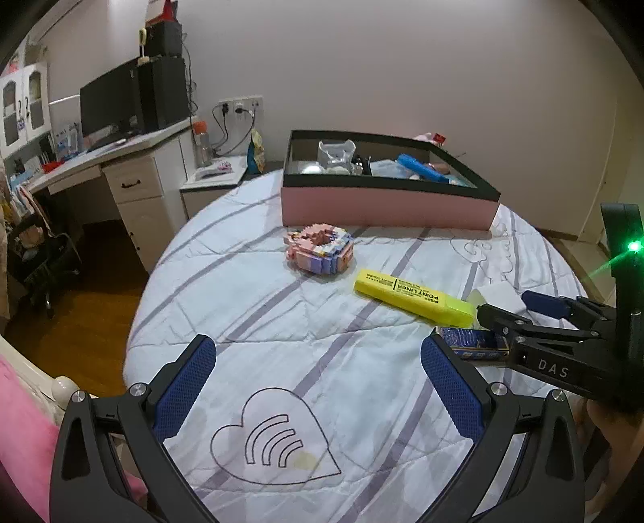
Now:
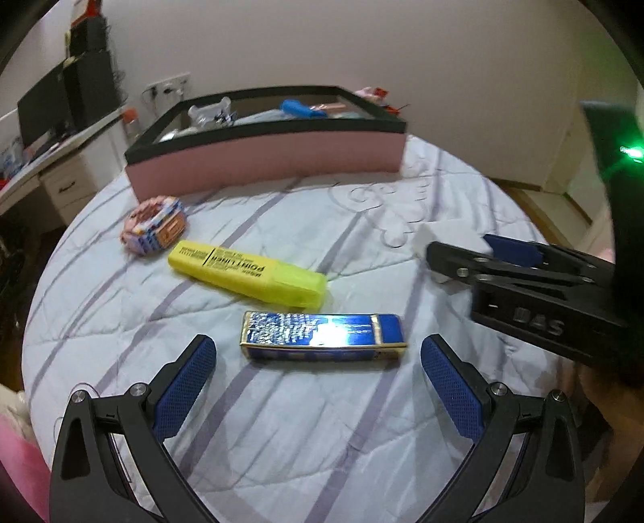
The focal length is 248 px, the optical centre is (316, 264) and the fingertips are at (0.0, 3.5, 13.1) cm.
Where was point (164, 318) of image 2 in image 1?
[361, 330]
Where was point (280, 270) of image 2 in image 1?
[448, 299]
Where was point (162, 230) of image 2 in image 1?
[343, 256]
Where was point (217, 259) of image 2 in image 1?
[403, 287]
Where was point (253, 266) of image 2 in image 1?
[430, 295]
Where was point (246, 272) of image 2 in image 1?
[428, 299]
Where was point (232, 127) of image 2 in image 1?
[376, 177]
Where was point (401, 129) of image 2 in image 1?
[496, 198]
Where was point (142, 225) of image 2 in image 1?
[323, 248]
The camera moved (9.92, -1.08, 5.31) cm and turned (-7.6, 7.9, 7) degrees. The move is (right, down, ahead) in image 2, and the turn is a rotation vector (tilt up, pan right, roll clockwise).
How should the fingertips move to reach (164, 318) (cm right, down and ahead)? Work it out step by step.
Same point in image 1: (361, 330)
Lens distortion: too large to triangulate
Estimated depth ≈ 12.1 cm
Right of the camera ≈ -8.7 cm
Down from the camera ≈ 3.1 cm
Offset = (right, down, depth) − fingertips = (-8.7, 3.1, 12.1) − (0.0, 3.5, 13.1) = (-8.7, -0.4, -1.0) cm
Is that point where the fingertips would close? no
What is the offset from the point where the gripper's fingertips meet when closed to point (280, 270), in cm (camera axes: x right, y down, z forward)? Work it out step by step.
Same point in image 1: (448, 299)
Lens distortion: too large to triangulate
Estimated depth ≈ 13.4 cm
Right of the camera = (x − centre x) × depth ÷ focal length = (280 − 316) × 13.4 ÷ 248 = -1.9 cm
Down from the camera = (y − centre y) × depth ÷ focal length = (270 − 264) × 13.4 ÷ 248 = 0.3 cm
Offset = (right, down, depth) − fingertips = (-1.9, 0.3, 13.4) − (0.0, 3.5, 13.1) = (-1.9, -3.2, 0.3) cm
Is that point where the fingertips would close? no
